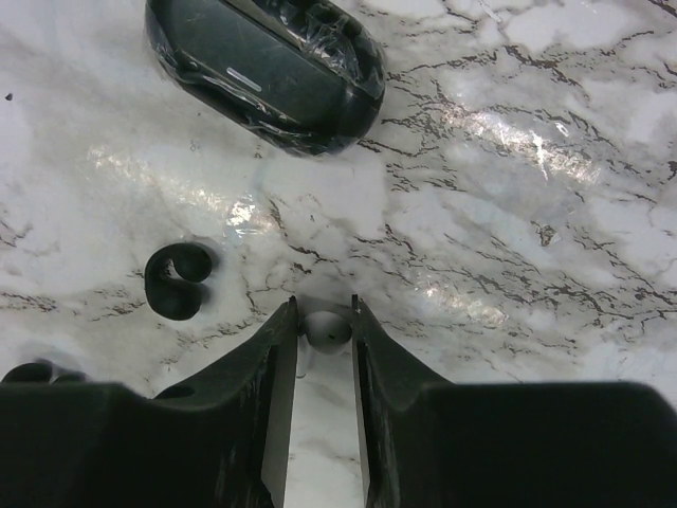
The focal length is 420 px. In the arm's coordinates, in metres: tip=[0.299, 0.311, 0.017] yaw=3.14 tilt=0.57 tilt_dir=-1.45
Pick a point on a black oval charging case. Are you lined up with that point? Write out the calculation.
Black oval charging case: at (292, 68)
Going straight down, the gripper lands at: (324, 310)
Gap right in the picture ≈ -0.003 m
Gap up in the picture ≈ 0.077 m
Picture right, in the arm's axes = (cos(yaw), sin(yaw)) = (cos(3.14), sin(3.14)) = (-1.000, 0.002)
Picture up, in the arm's axes = (-sin(yaw), cos(yaw)) = (-0.002, -1.000)
Move = gap right × picture right + gap up × picture up = -0.003 × (-1.000, 0.002) + 0.077 × (-0.002, -1.000) = (0.003, -0.077) m
Target = tip + move = (0.299, 0.311) + (0.003, -0.077) = (0.302, 0.234) m
Length of the move = √(0.003² + (-0.077)²) = 0.077 m
Lined up (within 0.02 m)? 0.077 ≥ 0.02, so no
